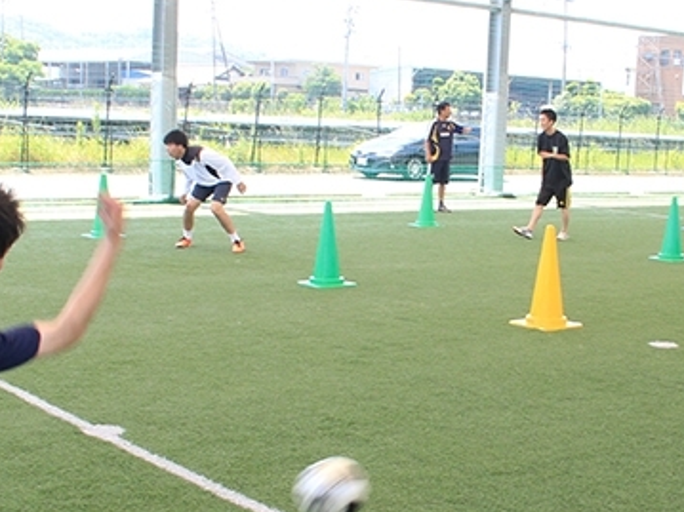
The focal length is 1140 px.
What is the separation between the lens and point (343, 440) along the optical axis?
215 inches

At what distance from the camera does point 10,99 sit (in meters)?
26.9

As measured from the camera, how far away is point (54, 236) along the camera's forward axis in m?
13.5

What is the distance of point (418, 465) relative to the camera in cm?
510

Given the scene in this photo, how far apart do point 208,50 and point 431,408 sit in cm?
2381

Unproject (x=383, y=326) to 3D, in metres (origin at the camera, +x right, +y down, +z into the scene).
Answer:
(0.31, 0.53, 8.52)

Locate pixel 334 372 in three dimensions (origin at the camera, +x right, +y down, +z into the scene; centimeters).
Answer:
(-5, 71, 692)

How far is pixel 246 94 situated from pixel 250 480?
88.7ft

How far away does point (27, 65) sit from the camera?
30241 mm

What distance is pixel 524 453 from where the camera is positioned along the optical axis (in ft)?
17.5

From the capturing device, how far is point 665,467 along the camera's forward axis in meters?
5.20

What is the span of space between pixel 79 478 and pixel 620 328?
5175 millimetres

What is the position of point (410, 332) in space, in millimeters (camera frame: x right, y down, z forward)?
(499, 557, 8318)

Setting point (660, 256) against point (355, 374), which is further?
point (660, 256)

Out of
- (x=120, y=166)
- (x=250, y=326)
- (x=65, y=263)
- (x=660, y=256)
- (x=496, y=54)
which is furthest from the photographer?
(x=120, y=166)

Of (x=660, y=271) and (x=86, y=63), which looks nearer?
(x=660, y=271)

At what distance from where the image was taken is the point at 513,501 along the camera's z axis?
4.64 meters

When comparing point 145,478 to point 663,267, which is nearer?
point 145,478

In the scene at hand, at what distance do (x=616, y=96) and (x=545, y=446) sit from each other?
140 feet

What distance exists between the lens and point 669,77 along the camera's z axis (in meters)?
52.8

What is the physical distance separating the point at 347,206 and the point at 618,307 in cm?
1011

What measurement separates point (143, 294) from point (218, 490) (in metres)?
5.07

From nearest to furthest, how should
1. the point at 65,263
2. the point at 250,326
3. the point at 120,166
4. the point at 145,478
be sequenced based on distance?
1. the point at 145,478
2. the point at 250,326
3. the point at 65,263
4. the point at 120,166
